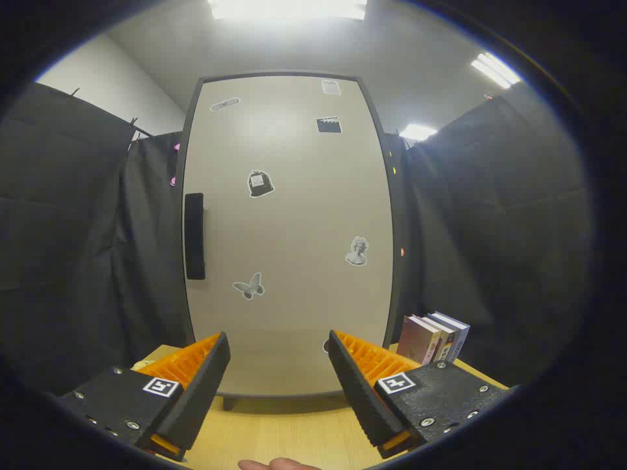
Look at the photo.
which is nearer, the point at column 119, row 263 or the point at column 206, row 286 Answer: the point at column 206, row 286
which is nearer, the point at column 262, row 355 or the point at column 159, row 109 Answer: the point at column 262, row 355
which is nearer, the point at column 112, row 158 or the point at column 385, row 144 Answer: the point at column 385, row 144
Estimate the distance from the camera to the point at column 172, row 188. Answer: around 94.8 centimetres
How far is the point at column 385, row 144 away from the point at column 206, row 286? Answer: around 41.1 centimetres
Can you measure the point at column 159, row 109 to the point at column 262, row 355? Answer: around 229.5 centimetres
